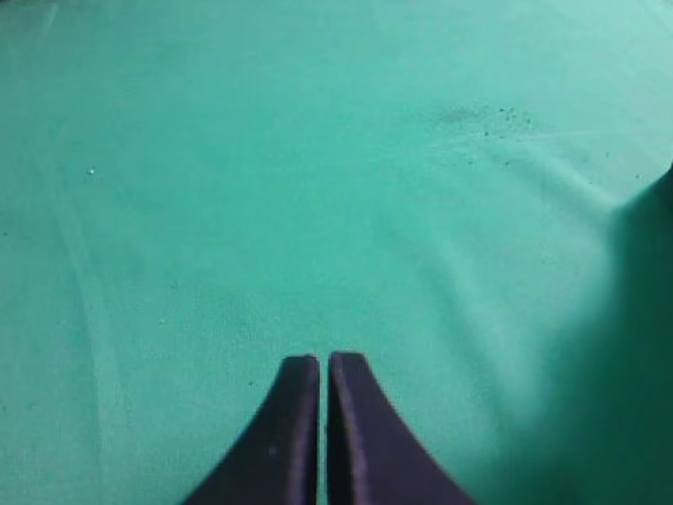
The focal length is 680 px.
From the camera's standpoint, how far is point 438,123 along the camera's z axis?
41.2 centimetres

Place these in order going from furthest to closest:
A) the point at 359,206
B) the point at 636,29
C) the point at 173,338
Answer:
the point at 636,29 → the point at 359,206 → the point at 173,338

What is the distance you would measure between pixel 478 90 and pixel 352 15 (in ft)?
0.466

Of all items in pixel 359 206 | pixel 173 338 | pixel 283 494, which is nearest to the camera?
pixel 283 494

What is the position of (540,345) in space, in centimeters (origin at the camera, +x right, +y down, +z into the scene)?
(8.4, 3.8, 28.8)

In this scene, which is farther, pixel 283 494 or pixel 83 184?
pixel 83 184

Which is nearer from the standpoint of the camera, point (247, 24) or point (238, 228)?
point (238, 228)

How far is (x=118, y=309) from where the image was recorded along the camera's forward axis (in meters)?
0.325

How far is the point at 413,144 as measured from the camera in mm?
399

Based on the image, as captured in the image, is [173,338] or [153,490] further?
[173,338]

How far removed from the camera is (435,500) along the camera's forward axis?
76 millimetres

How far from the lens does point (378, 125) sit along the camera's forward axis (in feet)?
1.363

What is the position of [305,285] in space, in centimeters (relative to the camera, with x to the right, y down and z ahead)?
(-1.5, 1.6, 32.2)

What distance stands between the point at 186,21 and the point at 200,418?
368mm

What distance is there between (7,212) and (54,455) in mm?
169

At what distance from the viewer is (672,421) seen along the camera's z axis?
258mm

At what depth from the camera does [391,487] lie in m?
0.078

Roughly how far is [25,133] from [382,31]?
260 millimetres

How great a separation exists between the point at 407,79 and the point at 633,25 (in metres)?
0.167

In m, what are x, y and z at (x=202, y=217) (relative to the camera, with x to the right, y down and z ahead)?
(-0.072, -0.019, 0.366)

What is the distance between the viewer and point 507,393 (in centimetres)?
27.2

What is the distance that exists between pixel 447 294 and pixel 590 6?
0.308 metres

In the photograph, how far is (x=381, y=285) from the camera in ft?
1.045
